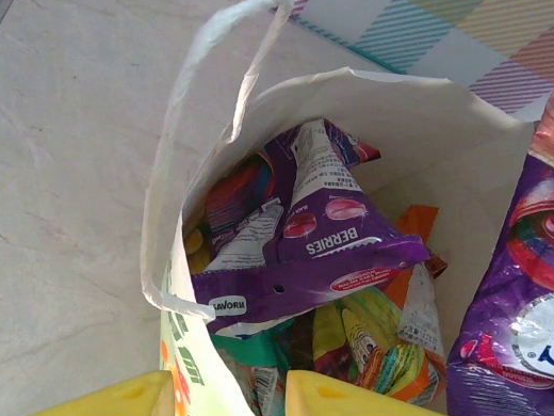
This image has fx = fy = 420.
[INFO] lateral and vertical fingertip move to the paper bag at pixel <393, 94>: right: 8.1 centimetres and up: 4.5 centimetres
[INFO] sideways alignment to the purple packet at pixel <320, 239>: right: 4.2 centimetres
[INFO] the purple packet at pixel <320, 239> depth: 19.0 centimetres
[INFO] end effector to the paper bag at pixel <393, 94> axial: 14.6 centimetres
